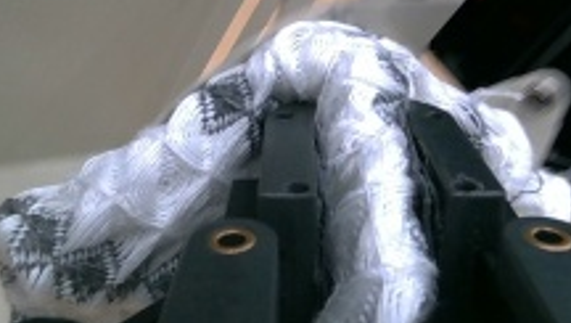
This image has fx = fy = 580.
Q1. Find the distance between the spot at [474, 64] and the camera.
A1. around 197.4 cm

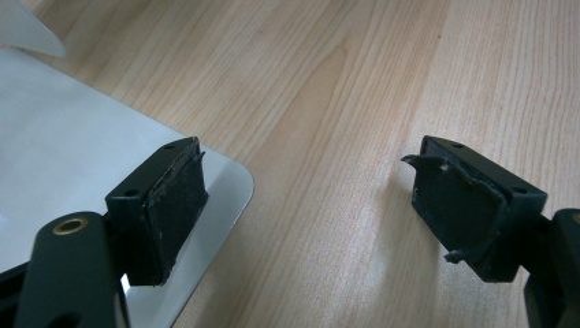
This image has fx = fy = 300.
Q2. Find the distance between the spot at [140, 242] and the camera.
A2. around 6.4 cm

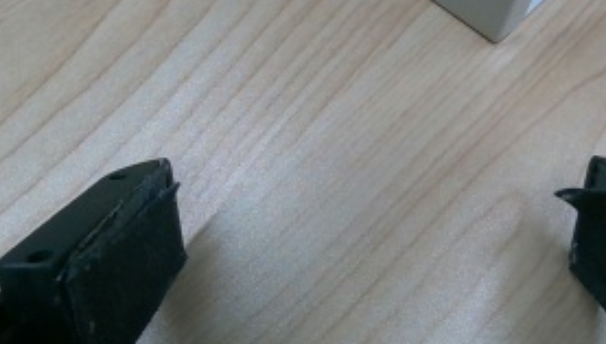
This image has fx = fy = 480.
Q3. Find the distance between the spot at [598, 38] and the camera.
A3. around 12.0 cm

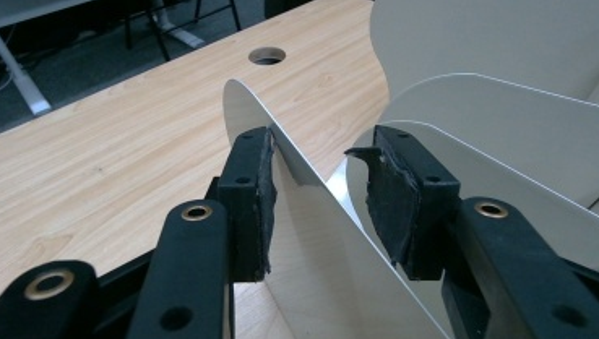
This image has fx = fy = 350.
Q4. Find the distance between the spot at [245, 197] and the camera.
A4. around 7.9 cm

